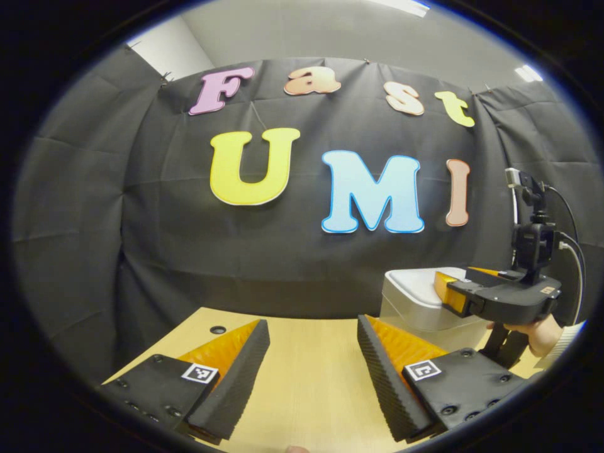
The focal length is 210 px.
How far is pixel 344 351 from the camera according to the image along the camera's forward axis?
0.489 metres

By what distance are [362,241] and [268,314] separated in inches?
19.22

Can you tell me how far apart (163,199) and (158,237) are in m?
0.193

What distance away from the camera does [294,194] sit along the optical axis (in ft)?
2.378

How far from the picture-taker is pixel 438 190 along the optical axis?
72.3 centimetres

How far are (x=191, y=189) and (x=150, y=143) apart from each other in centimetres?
46.8

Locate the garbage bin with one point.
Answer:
[418,308]

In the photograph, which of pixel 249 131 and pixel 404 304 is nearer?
pixel 404 304

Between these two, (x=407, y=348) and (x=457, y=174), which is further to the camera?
(x=457, y=174)

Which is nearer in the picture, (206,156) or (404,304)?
(404,304)

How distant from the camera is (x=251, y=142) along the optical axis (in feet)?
2.440

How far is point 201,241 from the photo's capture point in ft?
2.377

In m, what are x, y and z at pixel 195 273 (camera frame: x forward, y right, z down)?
(0.729, -0.442, 0.217)

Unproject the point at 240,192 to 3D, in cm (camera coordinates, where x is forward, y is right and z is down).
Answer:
(72.4, -23.4, -14.4)

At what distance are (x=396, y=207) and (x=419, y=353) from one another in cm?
73.0

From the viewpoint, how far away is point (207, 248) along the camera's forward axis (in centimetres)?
72.4

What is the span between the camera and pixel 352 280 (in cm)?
70.6

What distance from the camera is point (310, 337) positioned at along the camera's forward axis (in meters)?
0.574

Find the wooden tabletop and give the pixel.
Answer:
(304, 390)
